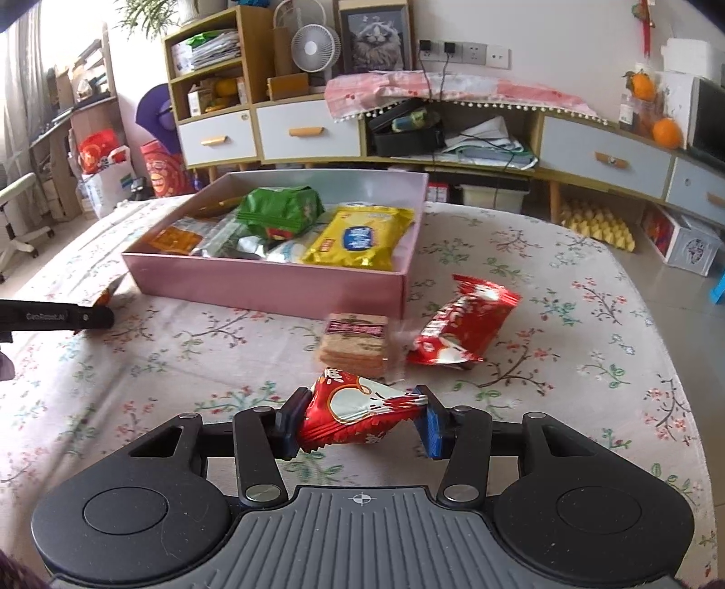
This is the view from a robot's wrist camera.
(1) Between the surface at (205, 227) and the surface at (365, 62), which is nearer the lens?
Solution: surface at (205, 227)
(2) Please tell me the depth of the surface at (377, 349) as seen from the camera. [inches] Roughly is fine. Number only.
Solution: 7
(3) Please compare the surface at (240, 169) and the surface at (130, 178) and say which is nearer to the camera.
Solution: surface at (240, 169)
(4) Taking the surface at (97, 417) as the closer one, how much farther is the surface at (214, 80), in inches? Roughly is fine. Number only.
Solution: 34
(5) Please estimate how far the surface at (214, 80) lies from the surface at (130, 178). [inches] Roughly is fine. Number only.
Solution: 31
(6) How far is the surface at (97, 417) located from the surface at (365, 62), in inches? Roughly is fine. Number only.
Solution: 50
